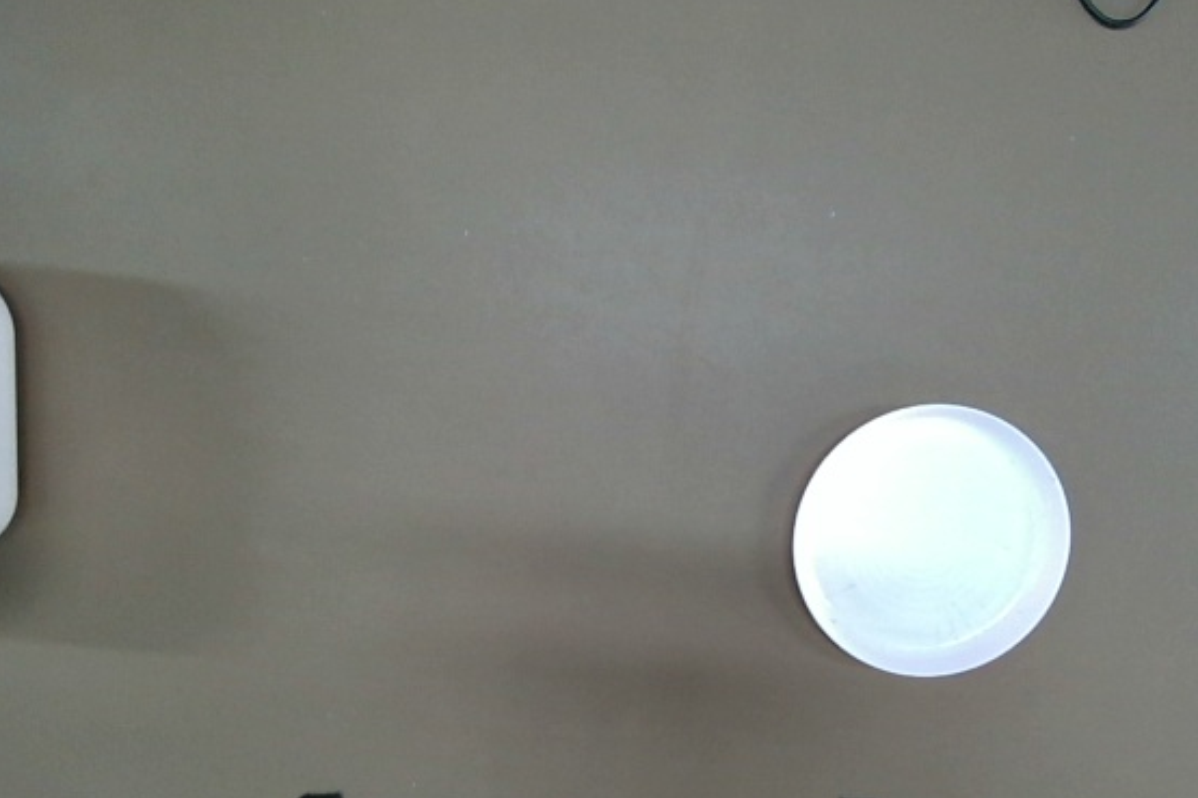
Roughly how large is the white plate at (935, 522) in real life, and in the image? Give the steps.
Physical size: about 18.5 cm
Opposite edges: (794, 540), (1069, 540)
Apparent size = 1069 - 794 = 275 px
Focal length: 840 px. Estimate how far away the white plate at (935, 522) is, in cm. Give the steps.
Depth = focal length * physical size / apparent size = 840 * 18.5 / 275 = 56.5 cm
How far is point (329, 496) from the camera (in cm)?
57.6
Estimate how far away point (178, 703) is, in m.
0.599
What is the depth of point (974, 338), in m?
0.554
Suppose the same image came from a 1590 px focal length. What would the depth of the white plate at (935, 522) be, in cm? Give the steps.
Depth = focal length * physical size / apparent size = 1590 * 18.5 / 275 = 107.0 cm
